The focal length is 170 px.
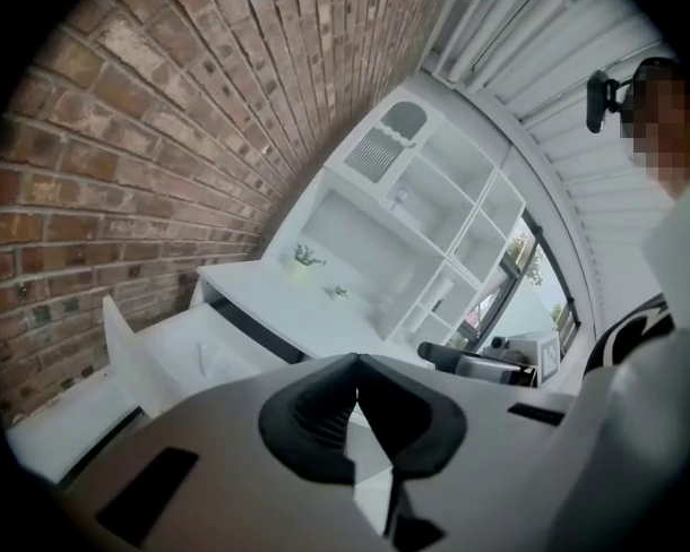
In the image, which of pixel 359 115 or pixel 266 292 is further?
pixel 359 115

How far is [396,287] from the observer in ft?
3.335

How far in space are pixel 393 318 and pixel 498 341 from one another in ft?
2.292

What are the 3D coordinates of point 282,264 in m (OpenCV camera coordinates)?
(-0.328, -0.062, 0.867)

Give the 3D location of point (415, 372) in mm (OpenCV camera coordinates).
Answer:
(34, 48, 74)

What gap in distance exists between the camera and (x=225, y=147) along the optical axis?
0.336 m

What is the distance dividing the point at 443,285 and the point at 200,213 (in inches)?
49.53

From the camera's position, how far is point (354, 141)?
0.636 m

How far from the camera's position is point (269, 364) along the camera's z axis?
468 mm

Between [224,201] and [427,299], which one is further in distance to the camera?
[427,299]

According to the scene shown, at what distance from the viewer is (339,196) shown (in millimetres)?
929

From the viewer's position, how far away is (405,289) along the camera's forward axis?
0.970 m

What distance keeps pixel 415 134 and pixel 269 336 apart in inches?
40.21

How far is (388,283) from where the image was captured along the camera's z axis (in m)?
1.014

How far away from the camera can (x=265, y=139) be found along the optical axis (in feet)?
1.423

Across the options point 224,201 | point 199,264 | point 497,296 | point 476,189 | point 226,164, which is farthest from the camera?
point 497,296

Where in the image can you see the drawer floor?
[172,341]

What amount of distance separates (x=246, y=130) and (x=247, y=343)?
0.611 m
